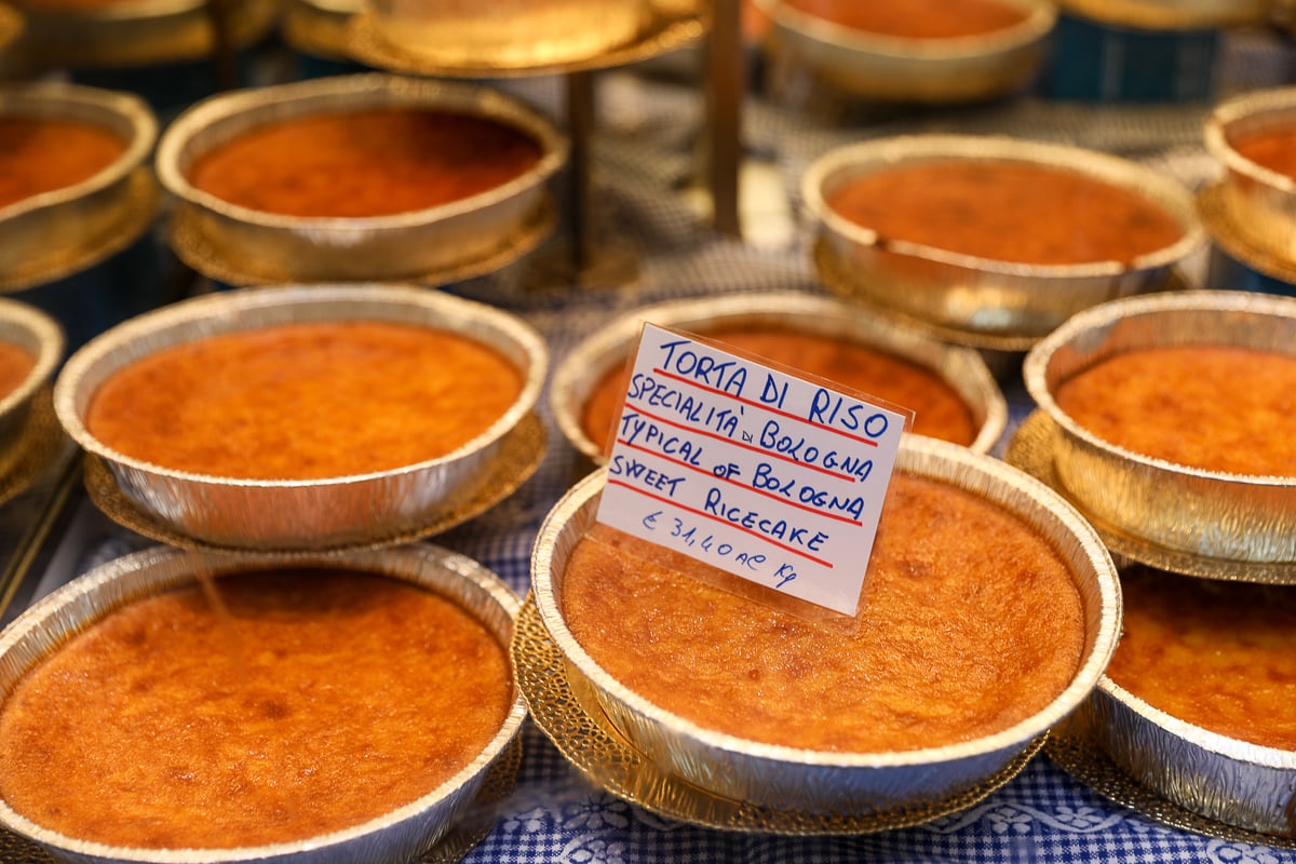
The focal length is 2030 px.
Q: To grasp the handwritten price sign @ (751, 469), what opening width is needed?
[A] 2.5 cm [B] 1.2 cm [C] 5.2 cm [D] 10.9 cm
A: [D] 10.9 cm
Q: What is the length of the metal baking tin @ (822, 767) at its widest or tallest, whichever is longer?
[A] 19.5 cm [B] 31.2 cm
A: [A] 19.5 cm
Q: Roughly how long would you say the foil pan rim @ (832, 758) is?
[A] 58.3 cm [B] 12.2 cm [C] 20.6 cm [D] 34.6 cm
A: [C] 20.6 cm
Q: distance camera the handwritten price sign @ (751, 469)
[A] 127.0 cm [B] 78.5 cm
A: [B] 78.5 cm
